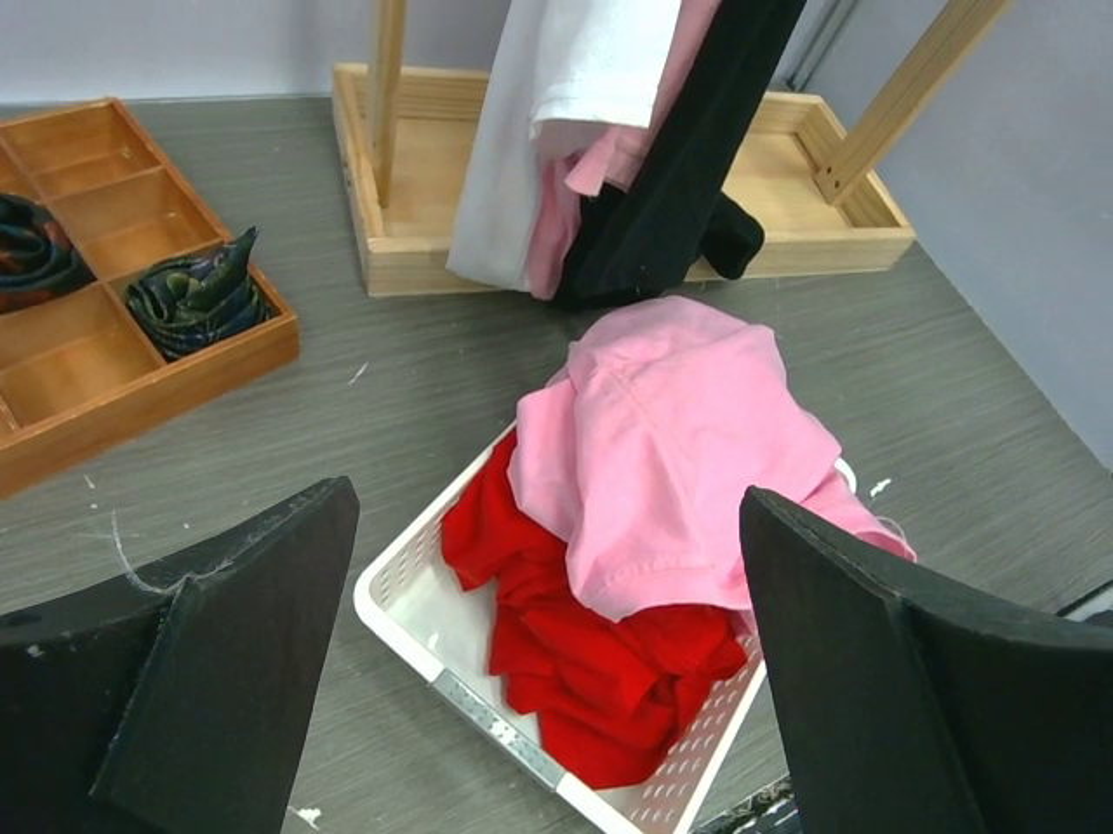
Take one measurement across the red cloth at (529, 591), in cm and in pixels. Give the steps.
True span: about 19.0 cm
Edges: (444, 520), (688, 724)
Span in pixels = sqrt((688 - 444)^2 + (724 - 520)^2) = 318 px
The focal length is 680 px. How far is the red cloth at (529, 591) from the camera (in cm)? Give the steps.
Depth = focal length * true span / span in pixels = 680 * 19.0 / 318 = 40.6 cm
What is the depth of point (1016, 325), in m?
0.79
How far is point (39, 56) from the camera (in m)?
0.56
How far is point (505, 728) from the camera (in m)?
0.34
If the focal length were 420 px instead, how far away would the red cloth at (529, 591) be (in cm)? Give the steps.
Depth = focal length * true span / span in pixels = 420 * 19.0 / 318 = 25.1 cm
